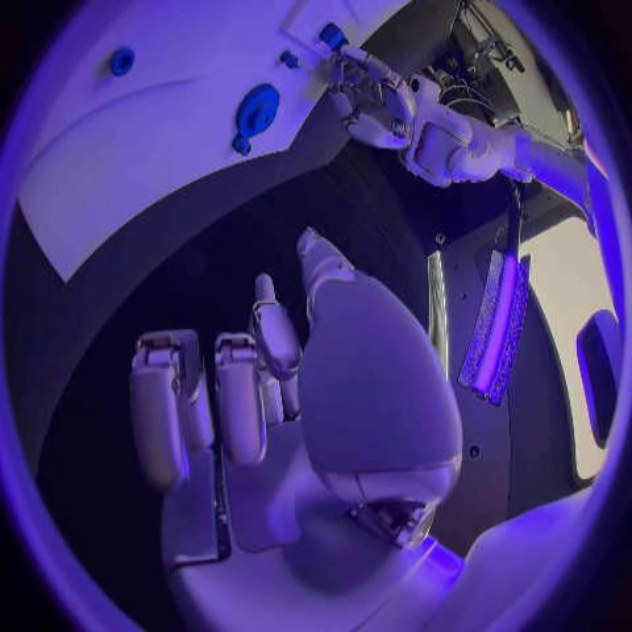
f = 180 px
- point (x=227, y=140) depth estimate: 167 mm
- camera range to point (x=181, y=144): 115 mm
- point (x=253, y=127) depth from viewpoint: 164 mm
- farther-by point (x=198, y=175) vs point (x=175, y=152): 57 mm
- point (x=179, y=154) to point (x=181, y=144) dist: 12 mm
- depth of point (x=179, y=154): 124 mm
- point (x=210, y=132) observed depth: 135 mm
